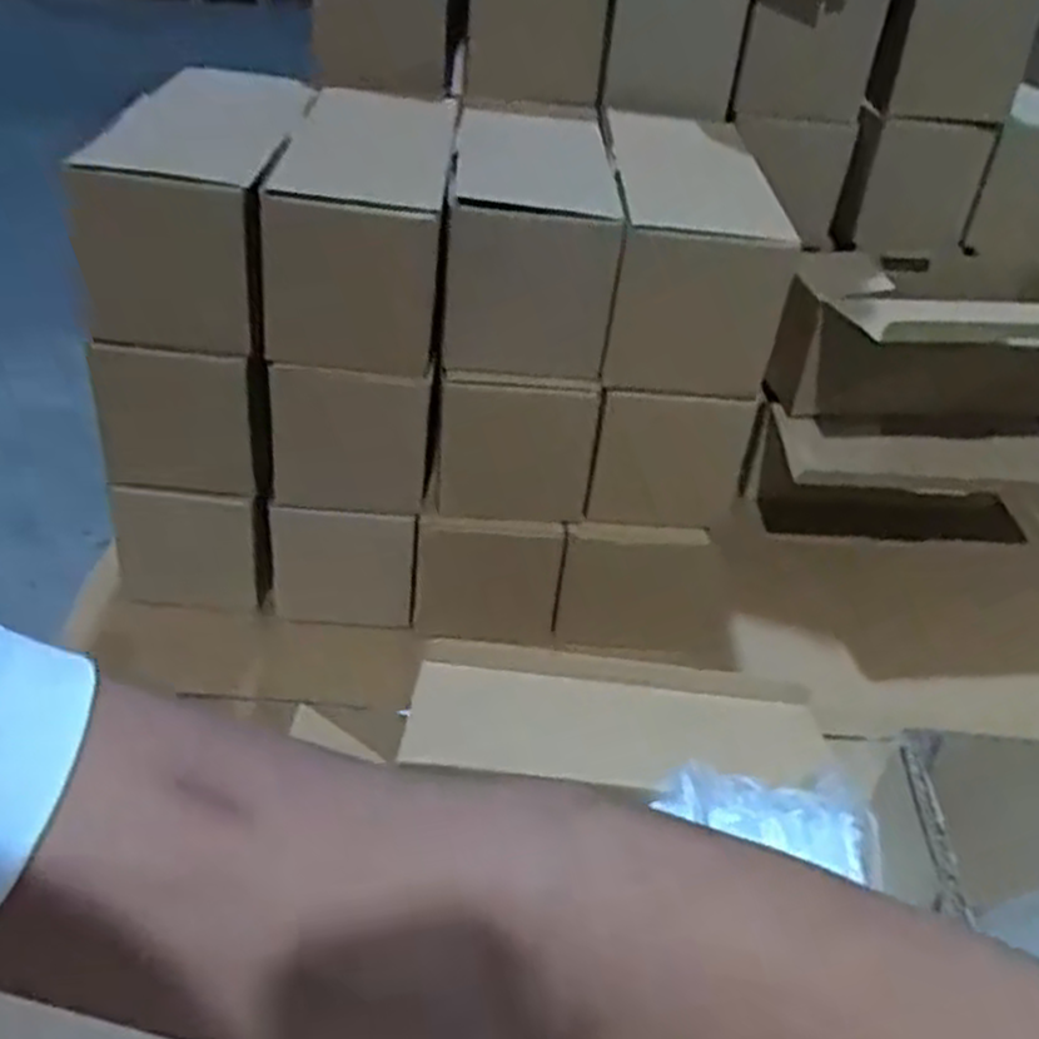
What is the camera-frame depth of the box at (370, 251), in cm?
61.6
